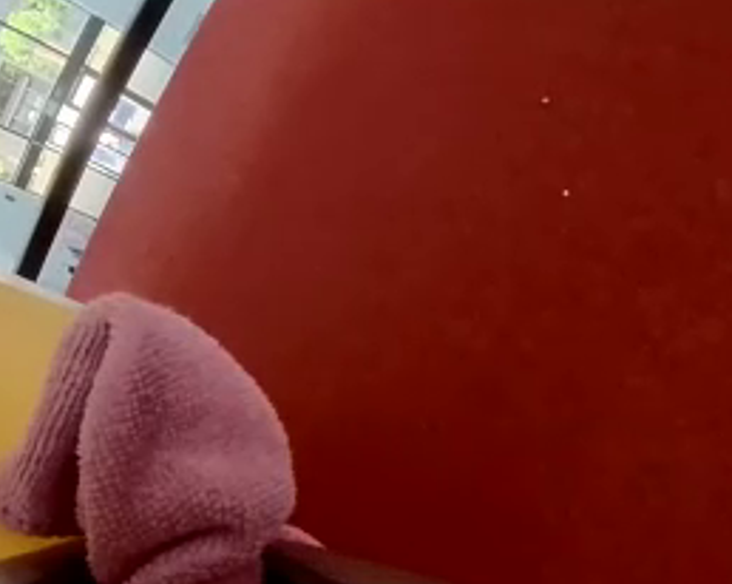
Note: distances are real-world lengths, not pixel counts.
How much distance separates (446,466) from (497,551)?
0.027 metres

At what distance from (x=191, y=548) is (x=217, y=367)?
36mm

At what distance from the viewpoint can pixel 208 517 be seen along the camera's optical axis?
6.8cm

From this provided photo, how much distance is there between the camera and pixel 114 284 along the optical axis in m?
0.275

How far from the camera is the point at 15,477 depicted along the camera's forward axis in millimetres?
62

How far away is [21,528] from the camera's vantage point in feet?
0.196

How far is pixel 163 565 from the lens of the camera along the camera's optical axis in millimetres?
61

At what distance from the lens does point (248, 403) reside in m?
0.084

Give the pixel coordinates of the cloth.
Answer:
[165,449]

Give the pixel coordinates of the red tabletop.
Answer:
[628,168]

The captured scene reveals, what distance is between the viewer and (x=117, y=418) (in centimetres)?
6.3

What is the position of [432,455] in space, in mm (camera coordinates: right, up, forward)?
(21, -46, 125)

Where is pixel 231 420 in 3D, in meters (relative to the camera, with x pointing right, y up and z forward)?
(-0.025, -0.026, 0.079)

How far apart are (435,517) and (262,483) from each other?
62 millimetres

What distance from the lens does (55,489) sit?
0.064 metres
